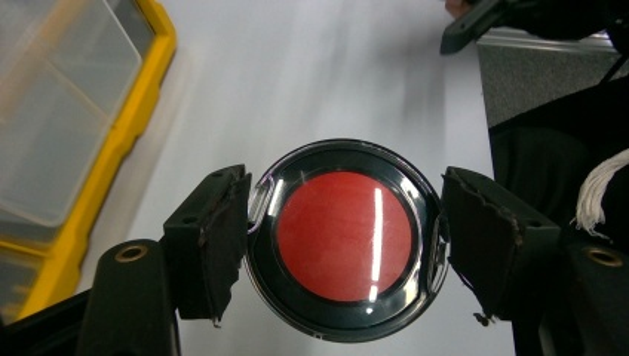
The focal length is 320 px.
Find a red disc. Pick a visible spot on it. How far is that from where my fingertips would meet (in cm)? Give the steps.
Where the fingertips would meet: at (343, 196), depth ≈ 11.2 cm
Red disc: at (343, 224), depth ≈ 8.5 cm
Forward = object depth - fingertip depth = 8.5 - 11.2 = -2.7 cm
Right of the fingertips ≈ -0.3 cm
Down from the fingertips ≈ 0.6 cm
Distance = √(forward² + right² + down²) = √((-2.7)² + (-0.3)² + 0.6²) = 2.8 cm
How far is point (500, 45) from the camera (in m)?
1.218
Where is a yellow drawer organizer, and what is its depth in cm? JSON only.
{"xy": [88, 48], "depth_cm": 25.5}
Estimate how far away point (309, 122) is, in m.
0.315
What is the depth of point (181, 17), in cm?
39.4
